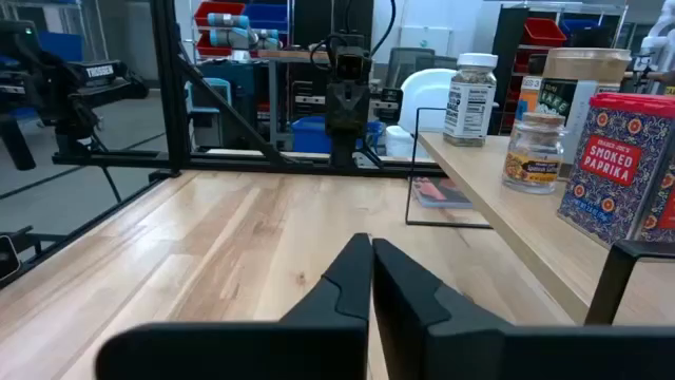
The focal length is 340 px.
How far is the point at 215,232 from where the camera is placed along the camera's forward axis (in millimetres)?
496

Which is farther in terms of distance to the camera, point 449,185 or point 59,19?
point 59,19

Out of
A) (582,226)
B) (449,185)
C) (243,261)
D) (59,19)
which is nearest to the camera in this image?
(582,226)

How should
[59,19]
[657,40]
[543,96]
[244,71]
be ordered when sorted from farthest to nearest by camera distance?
1. [59,19]
2. [657,40]
3. [244,71]
4. [543,96]

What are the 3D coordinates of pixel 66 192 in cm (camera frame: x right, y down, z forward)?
(-198.3, -0.2, 247.3)

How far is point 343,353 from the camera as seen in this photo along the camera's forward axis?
0.04 m

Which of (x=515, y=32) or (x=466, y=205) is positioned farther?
(x=515, y=32)

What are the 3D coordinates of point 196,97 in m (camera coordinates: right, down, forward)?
(-1.038, -0.695, 2.491)

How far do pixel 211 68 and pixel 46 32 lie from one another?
246.5cm

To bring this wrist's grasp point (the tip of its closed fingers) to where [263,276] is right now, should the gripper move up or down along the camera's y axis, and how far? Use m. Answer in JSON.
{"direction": "down", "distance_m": 0.079}

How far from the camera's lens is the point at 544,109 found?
30.5cm

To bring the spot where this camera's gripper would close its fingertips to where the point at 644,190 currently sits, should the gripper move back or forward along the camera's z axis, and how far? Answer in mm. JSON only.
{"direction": "forward", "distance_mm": 63}

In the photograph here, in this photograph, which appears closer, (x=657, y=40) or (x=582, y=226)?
(x=582, y=226)

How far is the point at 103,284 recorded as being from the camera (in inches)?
14.74

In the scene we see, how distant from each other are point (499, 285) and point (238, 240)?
341 mm

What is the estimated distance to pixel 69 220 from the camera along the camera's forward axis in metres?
2.07

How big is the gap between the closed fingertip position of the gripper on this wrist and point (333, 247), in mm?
366

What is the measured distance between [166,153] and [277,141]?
1.93 metres

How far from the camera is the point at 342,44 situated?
60.1 cm

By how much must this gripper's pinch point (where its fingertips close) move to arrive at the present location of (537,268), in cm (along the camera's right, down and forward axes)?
(9.5, 2.2, 7.1)

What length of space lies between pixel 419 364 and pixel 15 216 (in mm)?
2854

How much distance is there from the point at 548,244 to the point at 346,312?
17.9cm

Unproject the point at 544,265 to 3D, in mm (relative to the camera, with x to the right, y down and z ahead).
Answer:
(106, 37, 175)

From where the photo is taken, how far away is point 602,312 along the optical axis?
0.439 feet

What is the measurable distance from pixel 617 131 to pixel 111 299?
446 mm

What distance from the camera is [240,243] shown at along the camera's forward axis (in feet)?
1.54

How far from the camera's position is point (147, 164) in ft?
2.48
